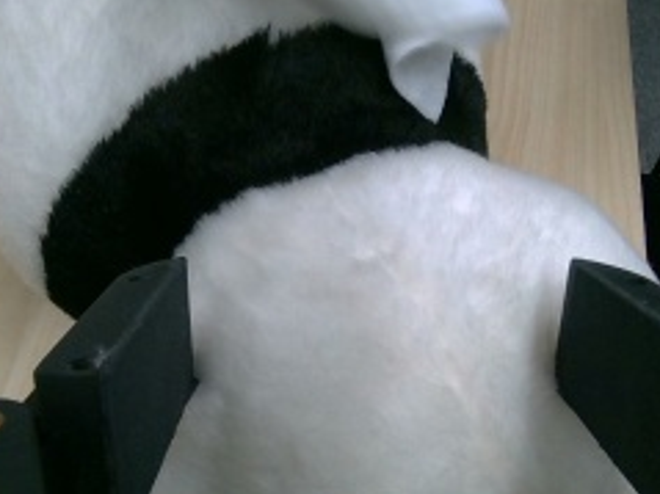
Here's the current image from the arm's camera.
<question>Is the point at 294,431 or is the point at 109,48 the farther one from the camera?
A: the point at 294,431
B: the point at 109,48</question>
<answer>B</answer>
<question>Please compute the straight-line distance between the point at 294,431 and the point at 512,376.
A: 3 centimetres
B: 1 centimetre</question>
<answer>A</answer>
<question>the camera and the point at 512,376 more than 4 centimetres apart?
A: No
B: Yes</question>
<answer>B</answer>
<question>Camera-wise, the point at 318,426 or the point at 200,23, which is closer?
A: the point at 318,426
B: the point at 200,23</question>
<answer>A</answer>
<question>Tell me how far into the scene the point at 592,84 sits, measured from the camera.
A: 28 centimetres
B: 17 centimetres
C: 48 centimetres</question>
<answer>A</answer>
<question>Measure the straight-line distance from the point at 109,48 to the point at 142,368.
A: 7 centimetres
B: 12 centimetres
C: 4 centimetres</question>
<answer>A</answer>
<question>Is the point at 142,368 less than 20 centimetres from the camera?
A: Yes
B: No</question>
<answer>A</answer>
